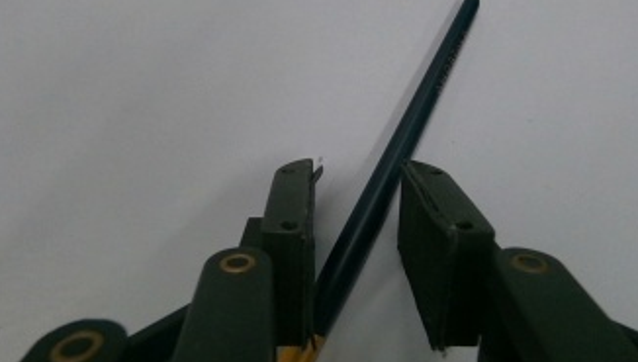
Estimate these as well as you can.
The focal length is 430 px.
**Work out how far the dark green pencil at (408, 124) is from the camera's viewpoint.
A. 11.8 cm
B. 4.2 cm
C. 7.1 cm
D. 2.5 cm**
A

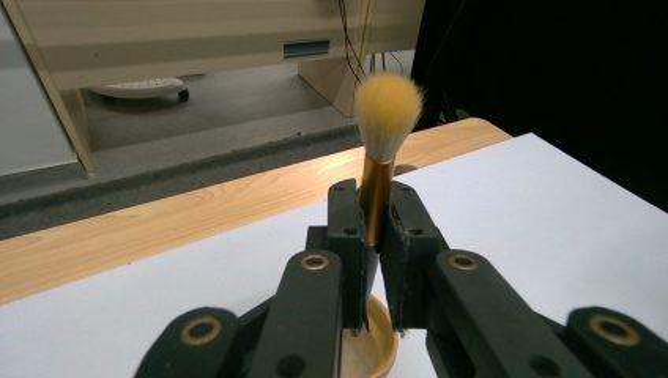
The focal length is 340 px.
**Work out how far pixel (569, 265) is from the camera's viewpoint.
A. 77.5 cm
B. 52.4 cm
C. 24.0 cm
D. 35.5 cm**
D

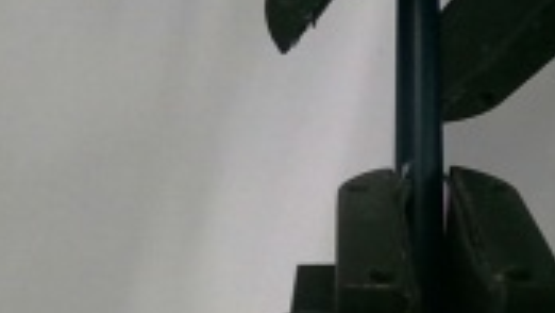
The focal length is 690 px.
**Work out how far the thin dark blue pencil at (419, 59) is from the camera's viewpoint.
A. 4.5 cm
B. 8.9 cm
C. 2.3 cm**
B

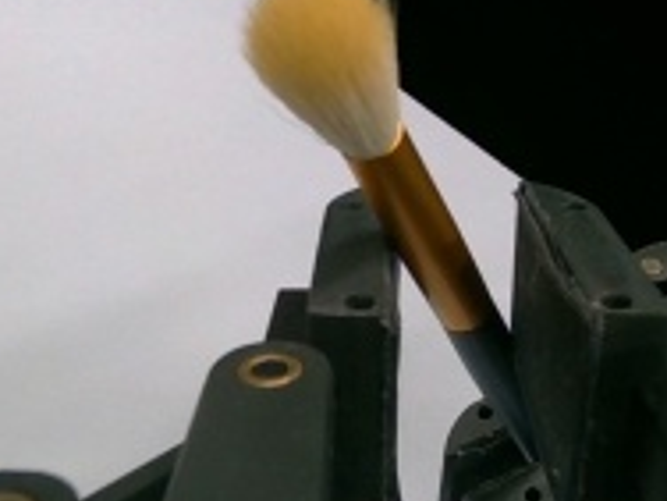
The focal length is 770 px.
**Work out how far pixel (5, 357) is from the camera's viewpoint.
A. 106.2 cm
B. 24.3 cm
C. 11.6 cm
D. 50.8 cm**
B

